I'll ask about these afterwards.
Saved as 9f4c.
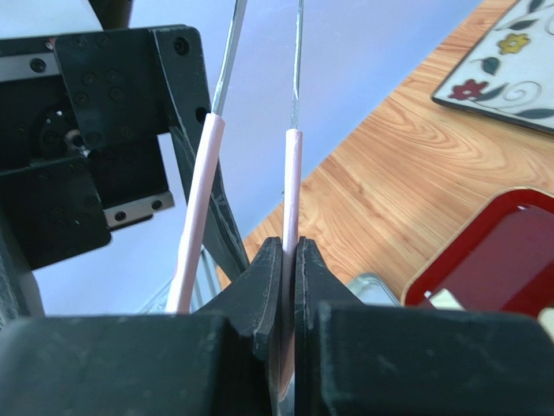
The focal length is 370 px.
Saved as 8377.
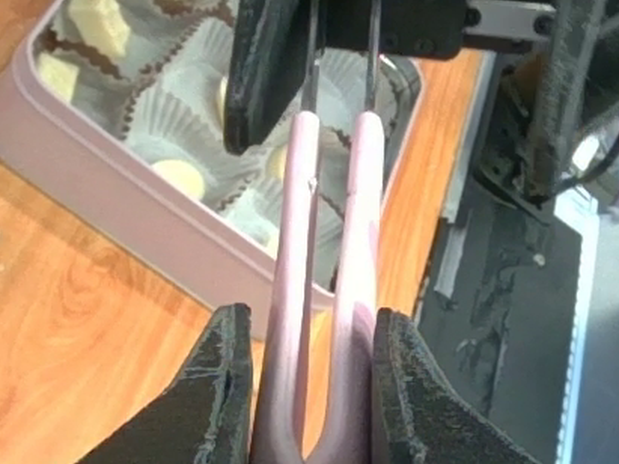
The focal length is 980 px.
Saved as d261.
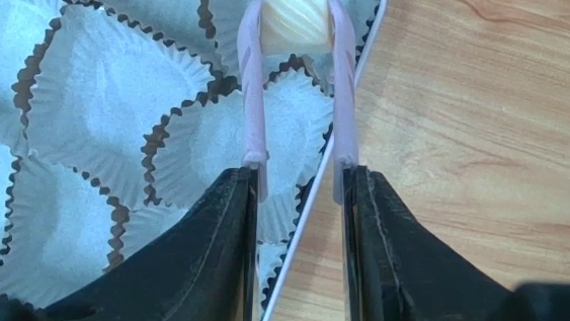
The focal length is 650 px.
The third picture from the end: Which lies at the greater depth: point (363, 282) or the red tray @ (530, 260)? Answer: That's point (363, 282).
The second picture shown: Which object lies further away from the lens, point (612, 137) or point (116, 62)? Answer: My answer is point (612, 137).
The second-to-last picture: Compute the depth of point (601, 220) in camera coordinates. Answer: 27.6 inches from the camera.
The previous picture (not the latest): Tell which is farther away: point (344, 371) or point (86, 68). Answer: Point (86, 68) is further.
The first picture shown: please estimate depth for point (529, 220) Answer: About 13.0 inches.
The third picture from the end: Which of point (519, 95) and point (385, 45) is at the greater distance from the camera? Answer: Point (385, 45), by depth.
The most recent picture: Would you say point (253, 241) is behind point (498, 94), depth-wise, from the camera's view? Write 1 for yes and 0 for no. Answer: 0
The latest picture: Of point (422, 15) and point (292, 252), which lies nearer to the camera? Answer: Point (292, 252) is nearer.
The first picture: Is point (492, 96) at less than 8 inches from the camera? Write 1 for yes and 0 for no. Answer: 0
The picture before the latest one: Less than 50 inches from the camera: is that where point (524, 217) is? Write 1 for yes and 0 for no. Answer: 1
